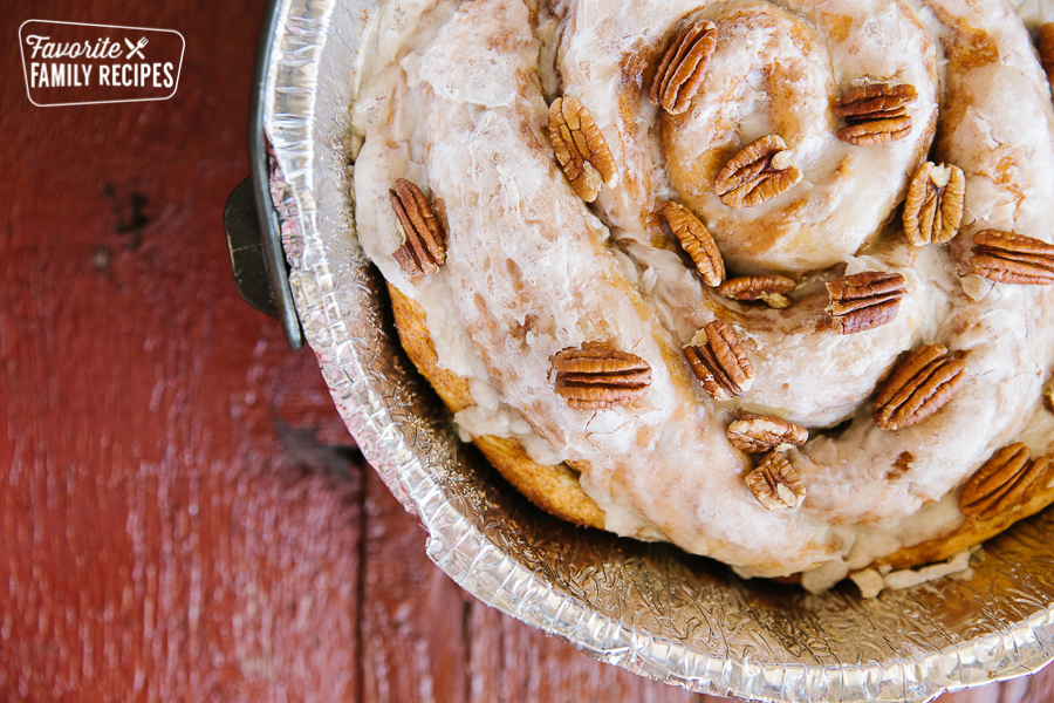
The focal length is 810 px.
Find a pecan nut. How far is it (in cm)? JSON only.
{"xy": [581, 148], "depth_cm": 22.1}
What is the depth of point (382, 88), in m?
0.245
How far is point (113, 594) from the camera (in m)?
0.322
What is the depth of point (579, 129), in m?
0.220
